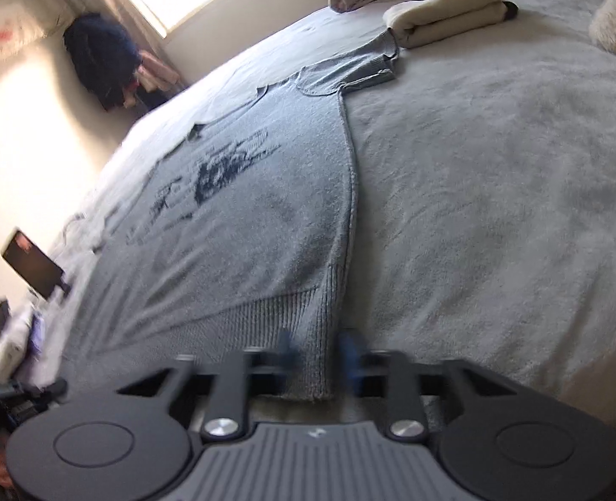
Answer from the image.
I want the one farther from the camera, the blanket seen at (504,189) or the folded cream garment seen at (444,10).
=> the folded cream garment
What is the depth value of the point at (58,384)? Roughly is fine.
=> about 0.27 meters
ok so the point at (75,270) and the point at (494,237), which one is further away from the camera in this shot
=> the point at (75,270)
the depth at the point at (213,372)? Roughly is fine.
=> about 0.08 meters
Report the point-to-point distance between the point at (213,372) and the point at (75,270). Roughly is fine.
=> about 0.67 meters
